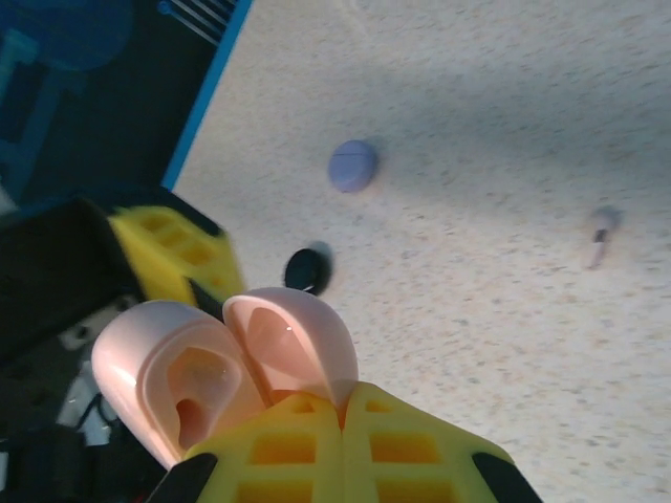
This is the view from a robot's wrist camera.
> Assess if pixel (386, 221) is at a larger distance from the camera than pixel (255, 237).
no
> Estimate the camera's range to pixel (446, 393). (Unit: centimeters) Roughly is fine.
28 cm
> From where the camera is, is pixel (359, 68) the more distant one compared to pixel (467, 236)?
yes
